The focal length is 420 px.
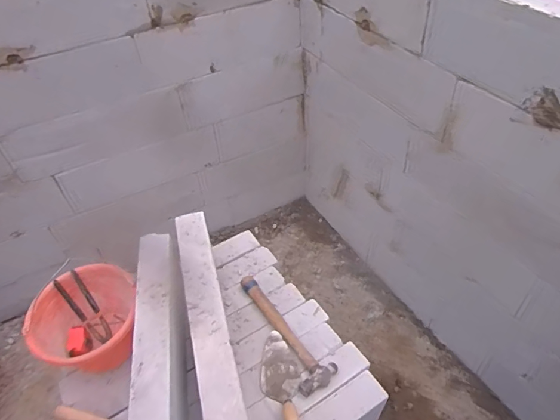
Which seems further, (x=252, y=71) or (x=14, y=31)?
(x=252, y=71)

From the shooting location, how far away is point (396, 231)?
5.197 ft

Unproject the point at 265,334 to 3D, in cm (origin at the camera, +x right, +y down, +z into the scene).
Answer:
(-3.4, 30.7, 103.9)

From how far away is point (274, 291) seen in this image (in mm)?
1117

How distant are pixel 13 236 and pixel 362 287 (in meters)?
1.329

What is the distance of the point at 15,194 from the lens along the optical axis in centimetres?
141.1

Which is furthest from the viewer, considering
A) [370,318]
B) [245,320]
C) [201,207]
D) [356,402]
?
[201,207]

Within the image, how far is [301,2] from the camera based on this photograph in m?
1.430

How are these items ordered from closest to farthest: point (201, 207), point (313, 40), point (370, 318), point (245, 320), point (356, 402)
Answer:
point (356, 402) → point (245, 320) → point (313, 40) → point (370, 318) → point (201, 207)

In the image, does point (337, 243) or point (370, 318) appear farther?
point (337, 243)

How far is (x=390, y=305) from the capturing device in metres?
1.682

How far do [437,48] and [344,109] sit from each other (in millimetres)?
515

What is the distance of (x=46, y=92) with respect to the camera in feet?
4.149

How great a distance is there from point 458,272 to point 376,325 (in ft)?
1.342

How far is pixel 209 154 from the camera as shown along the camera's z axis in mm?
1681

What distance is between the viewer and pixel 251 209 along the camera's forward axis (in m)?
1.963

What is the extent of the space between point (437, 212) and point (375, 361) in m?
0.610

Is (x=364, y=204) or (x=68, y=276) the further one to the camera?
(x=364, y=204)

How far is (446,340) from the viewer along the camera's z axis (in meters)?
1.510

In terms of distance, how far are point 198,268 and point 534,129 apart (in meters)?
0.785

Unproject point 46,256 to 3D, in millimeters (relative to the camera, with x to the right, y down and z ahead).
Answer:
(-880, 176, 1591)

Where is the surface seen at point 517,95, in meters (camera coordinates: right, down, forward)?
(0.508, -0.246, 0.904)

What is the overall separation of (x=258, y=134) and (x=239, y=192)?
0.288m
